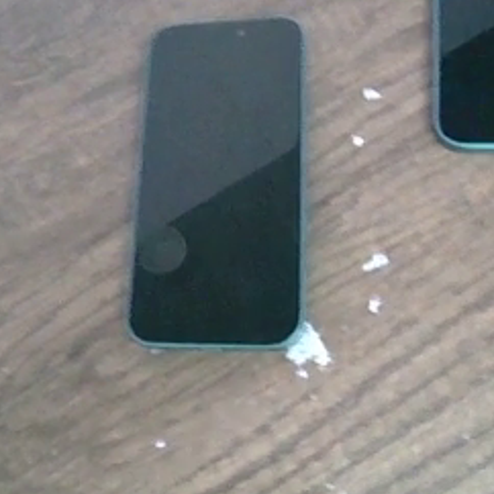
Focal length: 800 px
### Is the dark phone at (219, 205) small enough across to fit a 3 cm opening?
no

